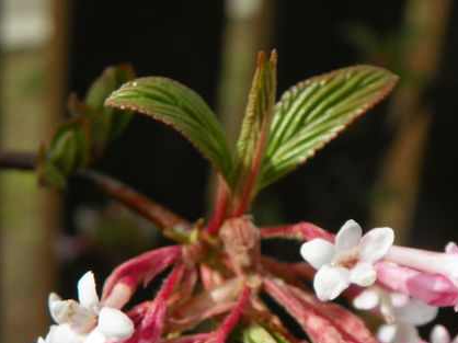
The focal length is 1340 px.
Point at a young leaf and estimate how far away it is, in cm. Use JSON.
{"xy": [255, 123], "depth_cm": 18.4}
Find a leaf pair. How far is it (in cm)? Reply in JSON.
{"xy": [262, 119], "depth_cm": 18.4}
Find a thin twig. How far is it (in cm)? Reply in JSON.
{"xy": [93, 176], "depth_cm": 21.0}
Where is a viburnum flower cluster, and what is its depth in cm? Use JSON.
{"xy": [255, 301], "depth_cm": 19.0}
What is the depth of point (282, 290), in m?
0.190
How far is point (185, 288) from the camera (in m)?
0.193
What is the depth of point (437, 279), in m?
0.182
